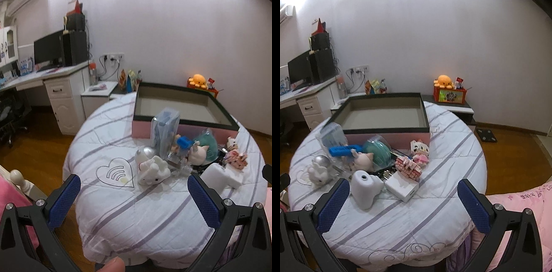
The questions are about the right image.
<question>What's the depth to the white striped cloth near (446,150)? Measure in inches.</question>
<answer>Looks like 11.9 in.</answer>
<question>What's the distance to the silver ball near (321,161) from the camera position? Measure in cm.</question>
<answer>20.9 cm, roughly.</answer>
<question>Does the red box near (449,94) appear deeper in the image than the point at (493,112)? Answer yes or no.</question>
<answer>No.</answer>
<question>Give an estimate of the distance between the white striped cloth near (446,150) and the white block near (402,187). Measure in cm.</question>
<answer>Straight line: 14.7 cm.</answer>
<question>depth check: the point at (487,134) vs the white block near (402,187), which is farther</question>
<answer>My answer is the point at (487,134).</answer>
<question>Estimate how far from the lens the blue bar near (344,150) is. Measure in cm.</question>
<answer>The depth is 22.3 cm.</answer>
